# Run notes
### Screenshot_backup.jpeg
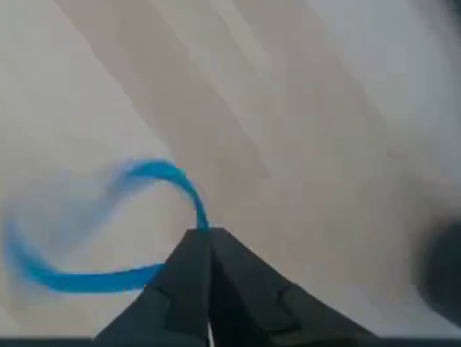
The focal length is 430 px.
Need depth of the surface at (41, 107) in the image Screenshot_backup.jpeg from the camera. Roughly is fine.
Approximately 23 centimeters

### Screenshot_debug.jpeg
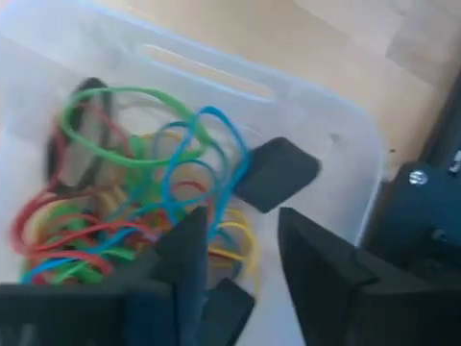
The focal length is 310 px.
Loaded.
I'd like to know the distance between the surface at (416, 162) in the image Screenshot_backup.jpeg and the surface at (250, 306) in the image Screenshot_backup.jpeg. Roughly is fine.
Approximately 31 centimeters

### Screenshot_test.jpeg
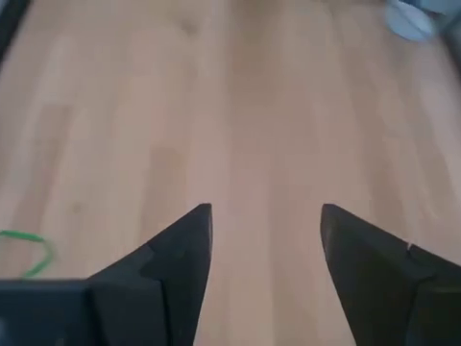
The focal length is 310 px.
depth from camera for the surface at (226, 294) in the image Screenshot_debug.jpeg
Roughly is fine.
Approximately 16 centimeters

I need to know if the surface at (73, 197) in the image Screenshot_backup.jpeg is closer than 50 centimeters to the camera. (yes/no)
Yes

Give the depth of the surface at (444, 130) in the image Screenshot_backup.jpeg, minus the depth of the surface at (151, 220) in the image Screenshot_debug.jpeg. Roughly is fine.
19 centimeters

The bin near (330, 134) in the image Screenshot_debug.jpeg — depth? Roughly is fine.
Approximately 19 centimeters

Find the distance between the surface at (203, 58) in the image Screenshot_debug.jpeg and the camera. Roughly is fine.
Approximately 17 centimeters

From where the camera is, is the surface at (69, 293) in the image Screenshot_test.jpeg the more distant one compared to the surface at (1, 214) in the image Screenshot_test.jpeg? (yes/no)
No

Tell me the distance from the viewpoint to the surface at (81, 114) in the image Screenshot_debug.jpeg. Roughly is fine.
Approximately 16 centimeters

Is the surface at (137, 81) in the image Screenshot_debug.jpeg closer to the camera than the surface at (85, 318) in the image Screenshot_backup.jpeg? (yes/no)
Yes

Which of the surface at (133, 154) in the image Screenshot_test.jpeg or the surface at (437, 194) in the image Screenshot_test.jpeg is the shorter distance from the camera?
The surface at (133, 154) in the image Screenshot_test.jpeg

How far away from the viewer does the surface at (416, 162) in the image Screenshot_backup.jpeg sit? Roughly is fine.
Approximately 34 centimeters

